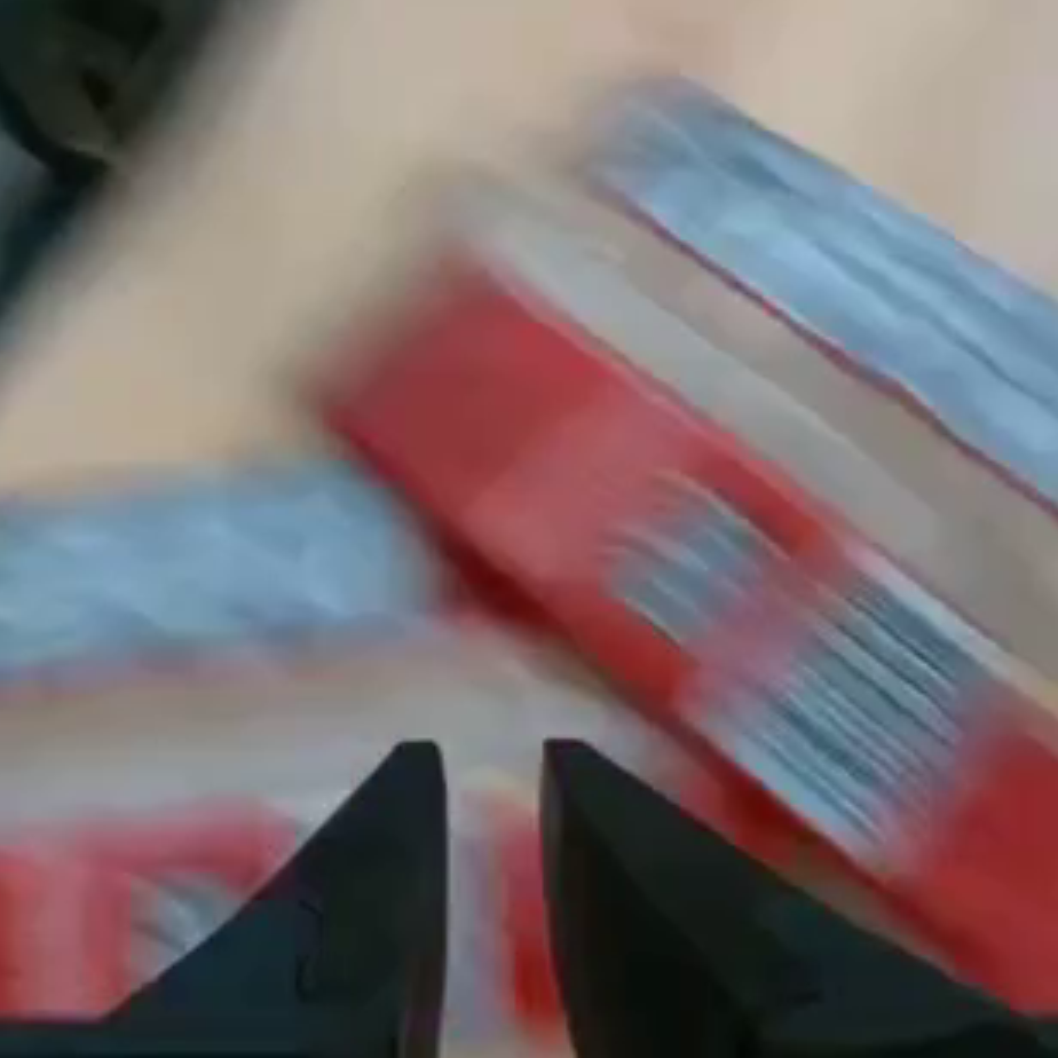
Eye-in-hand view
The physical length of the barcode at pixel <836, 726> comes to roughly 3.7 centimetres.
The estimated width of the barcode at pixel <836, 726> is 2.6 centimetres.
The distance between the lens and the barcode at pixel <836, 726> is 15.9 centimetres.
